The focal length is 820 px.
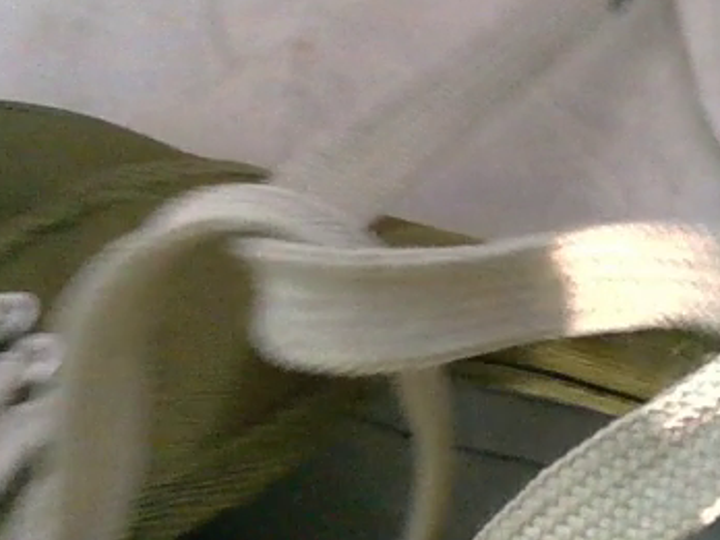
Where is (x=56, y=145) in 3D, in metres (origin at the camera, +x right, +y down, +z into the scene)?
(-0.051, -0.021, 0.145)

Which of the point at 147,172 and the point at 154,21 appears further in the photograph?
the point at 154,21

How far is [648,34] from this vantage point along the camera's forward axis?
0.457 feet

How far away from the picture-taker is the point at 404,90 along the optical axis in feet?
0.525

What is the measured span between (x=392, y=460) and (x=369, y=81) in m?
0.076

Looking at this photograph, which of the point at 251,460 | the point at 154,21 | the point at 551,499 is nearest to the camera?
the point at 551,499

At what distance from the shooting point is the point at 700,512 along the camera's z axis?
0.061m

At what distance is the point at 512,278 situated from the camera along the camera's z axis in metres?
0.075

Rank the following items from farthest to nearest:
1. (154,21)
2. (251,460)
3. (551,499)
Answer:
(154,21), (251,460), (551,499)

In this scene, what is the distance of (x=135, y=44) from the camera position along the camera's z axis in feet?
0.638

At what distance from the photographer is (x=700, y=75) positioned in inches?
5.27

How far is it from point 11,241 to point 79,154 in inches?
0.78

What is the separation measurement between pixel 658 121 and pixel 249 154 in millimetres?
83

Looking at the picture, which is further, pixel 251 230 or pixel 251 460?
pixel 251 460

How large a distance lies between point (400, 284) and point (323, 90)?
0.103 m

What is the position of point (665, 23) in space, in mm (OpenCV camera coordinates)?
(53, -43, 138)

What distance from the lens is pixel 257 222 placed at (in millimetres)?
79

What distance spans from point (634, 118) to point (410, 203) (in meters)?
0.044

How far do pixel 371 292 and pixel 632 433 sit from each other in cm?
2.6

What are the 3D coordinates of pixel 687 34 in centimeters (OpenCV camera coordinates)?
(5.7, -4.1, 13.6)

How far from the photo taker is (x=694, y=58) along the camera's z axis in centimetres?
13.5

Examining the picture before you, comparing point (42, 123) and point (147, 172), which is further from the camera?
point (42, 123)

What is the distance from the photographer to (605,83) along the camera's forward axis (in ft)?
0.464
